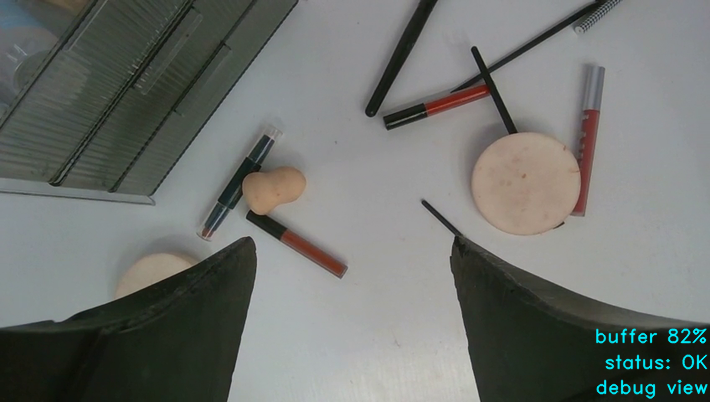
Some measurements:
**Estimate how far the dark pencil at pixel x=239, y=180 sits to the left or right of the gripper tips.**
It comes to 106 millimetres to the left.

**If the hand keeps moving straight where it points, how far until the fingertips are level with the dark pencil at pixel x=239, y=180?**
145 millimetres along the approach axis.

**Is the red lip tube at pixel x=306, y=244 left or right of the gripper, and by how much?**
It's 44 millimetres to the left.

